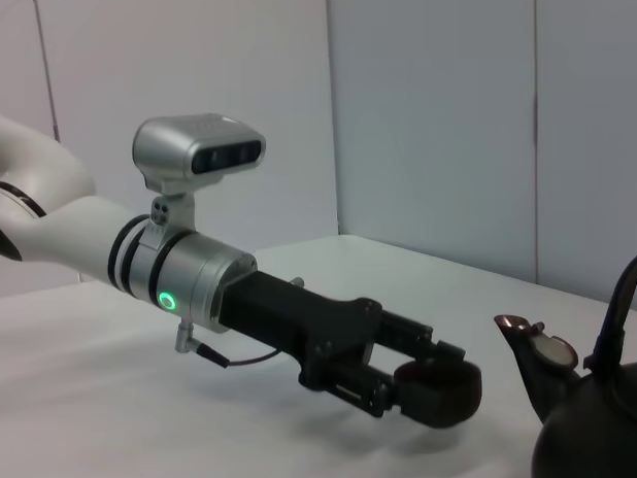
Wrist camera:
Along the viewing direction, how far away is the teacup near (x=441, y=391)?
34.4 cm
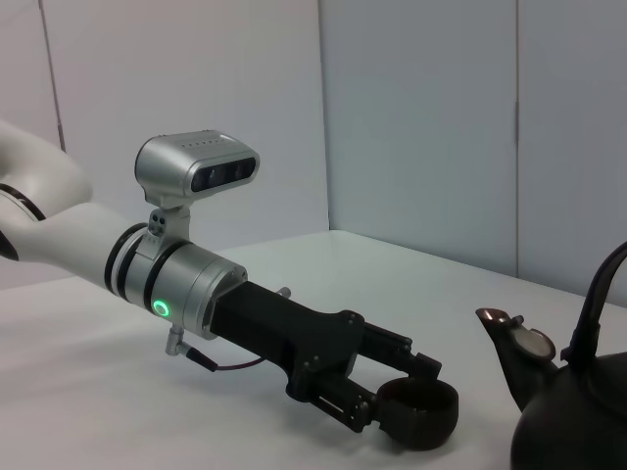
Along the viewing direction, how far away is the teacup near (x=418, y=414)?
35.3 cm
